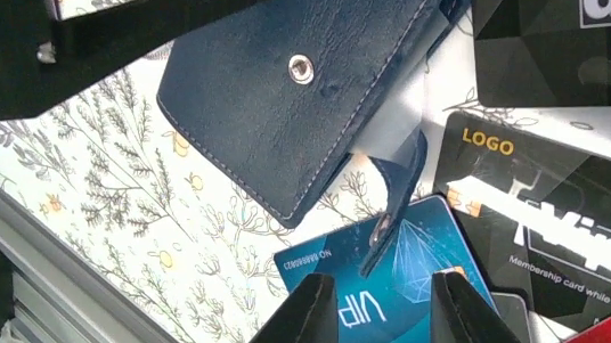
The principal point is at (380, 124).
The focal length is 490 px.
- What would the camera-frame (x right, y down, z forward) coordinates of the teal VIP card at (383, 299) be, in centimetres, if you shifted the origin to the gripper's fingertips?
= (-0.1, 2.8, 7.8)
